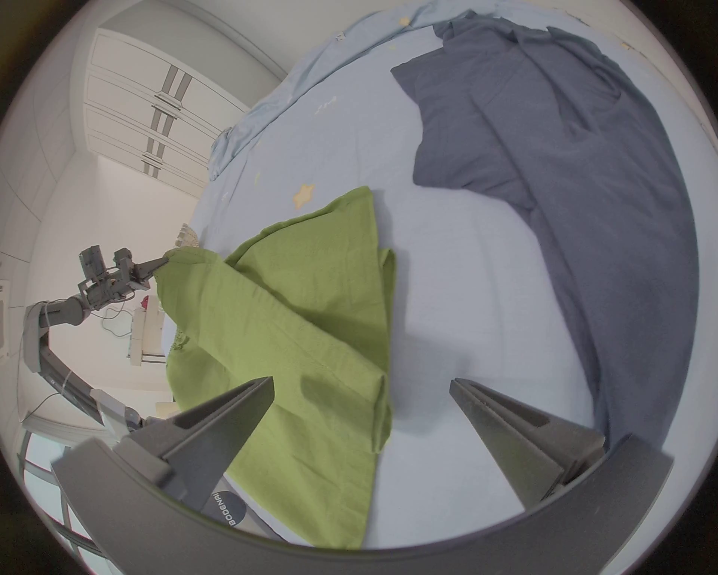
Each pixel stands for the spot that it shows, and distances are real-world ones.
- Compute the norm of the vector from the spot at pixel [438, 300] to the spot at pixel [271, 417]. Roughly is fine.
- It's about 17 centimetres.
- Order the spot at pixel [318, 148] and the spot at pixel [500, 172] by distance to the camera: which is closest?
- Closer: the spot at pixel [500, 172]
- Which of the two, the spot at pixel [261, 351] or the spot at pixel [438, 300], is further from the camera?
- the spot at pixel [261, 351]
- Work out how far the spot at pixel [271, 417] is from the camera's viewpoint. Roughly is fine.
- Its depth is about 15 centimetres.
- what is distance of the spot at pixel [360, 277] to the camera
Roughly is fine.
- 12 centimetres from the camera.
